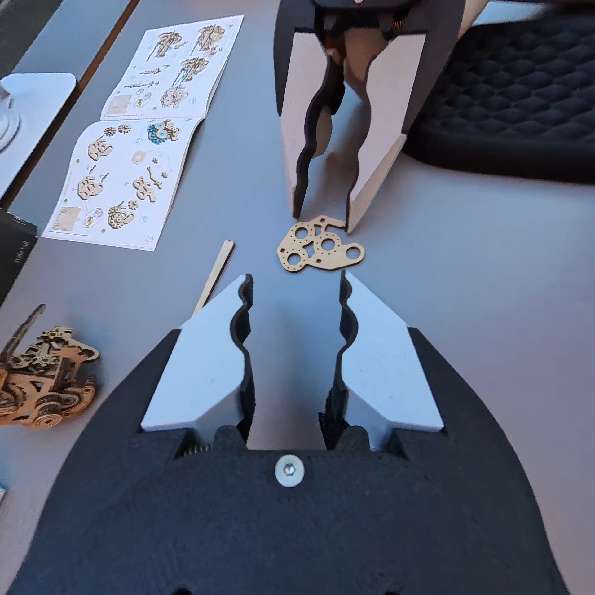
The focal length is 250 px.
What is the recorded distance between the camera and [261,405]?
0.164 metres

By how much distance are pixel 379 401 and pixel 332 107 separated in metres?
0.204

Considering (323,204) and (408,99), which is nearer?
(408,99)

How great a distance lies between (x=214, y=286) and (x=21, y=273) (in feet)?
0.695

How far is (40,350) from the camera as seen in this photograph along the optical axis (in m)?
0.175

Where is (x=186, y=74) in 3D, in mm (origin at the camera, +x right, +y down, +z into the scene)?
(-125, -252, 281)

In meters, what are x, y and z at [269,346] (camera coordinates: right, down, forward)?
(-0.020, 0.034, 0.175)

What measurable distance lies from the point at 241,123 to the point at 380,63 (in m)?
0.156

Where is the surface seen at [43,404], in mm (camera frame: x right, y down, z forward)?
(-162, 68, 160)

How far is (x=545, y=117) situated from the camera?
6.36 inches

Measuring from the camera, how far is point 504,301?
153 millimetres

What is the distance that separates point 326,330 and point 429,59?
0.507 feet

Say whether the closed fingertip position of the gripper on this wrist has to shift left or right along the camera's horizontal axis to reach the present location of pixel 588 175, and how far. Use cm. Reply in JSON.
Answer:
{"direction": "right", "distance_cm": 18.4}

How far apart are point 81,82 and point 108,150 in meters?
0.171

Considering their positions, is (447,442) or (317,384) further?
(317,384)

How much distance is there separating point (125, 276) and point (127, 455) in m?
0.203

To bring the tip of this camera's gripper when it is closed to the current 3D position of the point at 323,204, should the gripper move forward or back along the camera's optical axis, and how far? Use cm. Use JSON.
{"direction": "forward", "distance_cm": 4.6}

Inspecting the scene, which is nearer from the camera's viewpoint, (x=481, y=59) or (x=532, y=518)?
(x=532, y=518)

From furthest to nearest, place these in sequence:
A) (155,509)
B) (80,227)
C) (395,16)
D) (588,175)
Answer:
(80,227), (588,175), (395,16), (155,509)

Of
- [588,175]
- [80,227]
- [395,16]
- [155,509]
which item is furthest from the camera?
[80,227]

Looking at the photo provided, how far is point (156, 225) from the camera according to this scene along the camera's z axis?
227 mm

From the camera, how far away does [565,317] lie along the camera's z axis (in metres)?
0.144

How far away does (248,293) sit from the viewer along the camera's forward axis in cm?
12.7

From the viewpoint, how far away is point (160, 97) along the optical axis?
276mm

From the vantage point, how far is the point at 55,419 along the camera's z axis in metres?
0.161

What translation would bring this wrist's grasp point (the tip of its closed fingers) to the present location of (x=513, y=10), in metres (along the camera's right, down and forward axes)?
(0.187, -0.233, 0.063)

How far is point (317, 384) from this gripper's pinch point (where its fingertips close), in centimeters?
7.2
